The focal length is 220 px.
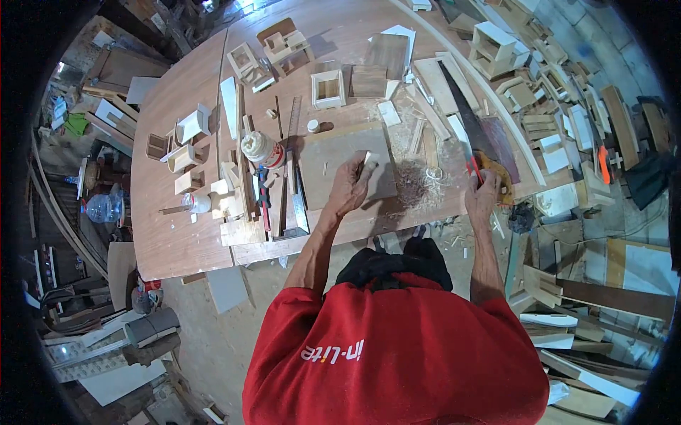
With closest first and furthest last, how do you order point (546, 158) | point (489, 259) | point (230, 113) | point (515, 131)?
1. point (489, 259)
2. point (546, 158)
3. point (515, 131)
4. point (230, 113)

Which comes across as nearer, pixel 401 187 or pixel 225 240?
pixel 401 187

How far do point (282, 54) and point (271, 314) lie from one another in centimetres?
70.9

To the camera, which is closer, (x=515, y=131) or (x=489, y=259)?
(x=489, y=259)

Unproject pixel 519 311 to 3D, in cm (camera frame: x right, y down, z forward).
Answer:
(125.9, 68.9, 117.3)

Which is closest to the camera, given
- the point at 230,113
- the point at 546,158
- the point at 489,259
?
the point at 489,259

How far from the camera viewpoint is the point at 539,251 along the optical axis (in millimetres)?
1211

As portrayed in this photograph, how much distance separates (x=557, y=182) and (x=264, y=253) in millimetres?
980

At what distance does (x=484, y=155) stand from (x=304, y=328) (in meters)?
0.578

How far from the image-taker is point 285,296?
36.7 centimetres

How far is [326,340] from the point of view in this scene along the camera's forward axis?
24.2cm

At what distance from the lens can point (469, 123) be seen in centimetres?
50.4

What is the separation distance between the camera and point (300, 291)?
0.377 metres

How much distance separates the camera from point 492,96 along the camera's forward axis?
507 mm

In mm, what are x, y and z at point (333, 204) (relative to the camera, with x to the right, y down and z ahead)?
(-35, -28, 400)

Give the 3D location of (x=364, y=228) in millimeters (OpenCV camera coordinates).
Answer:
(31, 23, 571)

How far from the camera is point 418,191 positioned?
21.78 inches

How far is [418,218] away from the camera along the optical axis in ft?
1.827

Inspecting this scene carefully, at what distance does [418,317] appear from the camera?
0.858 ft

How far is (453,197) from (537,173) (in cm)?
32.4

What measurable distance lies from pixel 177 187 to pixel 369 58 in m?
0.808

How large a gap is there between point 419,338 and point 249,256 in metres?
0.561

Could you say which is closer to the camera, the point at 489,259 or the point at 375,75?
the point at 489,259
